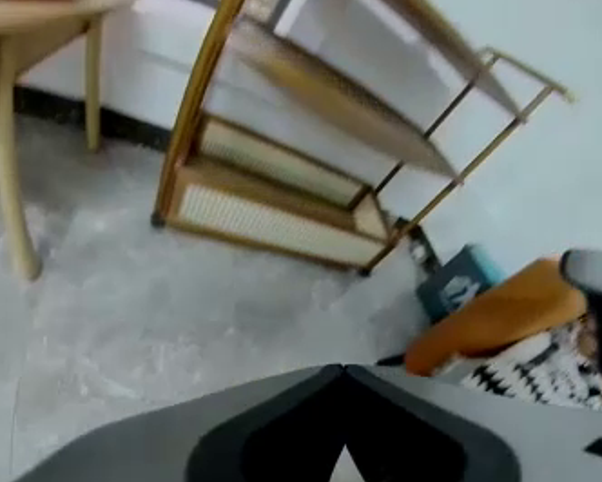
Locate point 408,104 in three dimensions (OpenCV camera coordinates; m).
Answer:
(0.330, -0.435, 0.759)

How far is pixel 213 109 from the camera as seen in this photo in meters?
0.724

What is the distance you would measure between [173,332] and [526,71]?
104.7 cm

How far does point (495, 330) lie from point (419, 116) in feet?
2.306

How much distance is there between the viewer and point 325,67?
0.620m

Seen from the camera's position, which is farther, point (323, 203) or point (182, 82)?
point (323, 203)

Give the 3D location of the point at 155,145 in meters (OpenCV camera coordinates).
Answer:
(-0.449, -0.284, 0.777)

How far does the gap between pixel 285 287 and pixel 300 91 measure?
49.0 cm

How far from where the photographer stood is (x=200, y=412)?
0.230 feet

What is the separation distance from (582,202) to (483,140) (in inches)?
18.05

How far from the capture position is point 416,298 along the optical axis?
1006 mm

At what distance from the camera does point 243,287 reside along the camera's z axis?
2.214 ft

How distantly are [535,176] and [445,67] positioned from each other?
588mm

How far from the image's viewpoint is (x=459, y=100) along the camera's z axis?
27.20 inches

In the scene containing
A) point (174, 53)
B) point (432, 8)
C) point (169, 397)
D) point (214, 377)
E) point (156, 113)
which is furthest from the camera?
point (156, 113)

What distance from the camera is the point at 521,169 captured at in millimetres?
875

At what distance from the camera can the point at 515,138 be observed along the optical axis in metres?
0.887

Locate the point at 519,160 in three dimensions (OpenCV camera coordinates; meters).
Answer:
(0.885, -0.333, 0.879)

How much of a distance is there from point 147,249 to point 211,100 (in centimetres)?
42.7

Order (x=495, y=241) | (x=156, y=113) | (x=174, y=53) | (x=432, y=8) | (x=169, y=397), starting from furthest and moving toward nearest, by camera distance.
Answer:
(x=495, y=241) → (x=156, y=113) → (x=174, y=53) → (x=169, y=397) → (x=432, y=8)

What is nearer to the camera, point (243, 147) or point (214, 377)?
point (214, 377)

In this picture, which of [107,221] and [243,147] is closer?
[107,221]

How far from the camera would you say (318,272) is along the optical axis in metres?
0.830
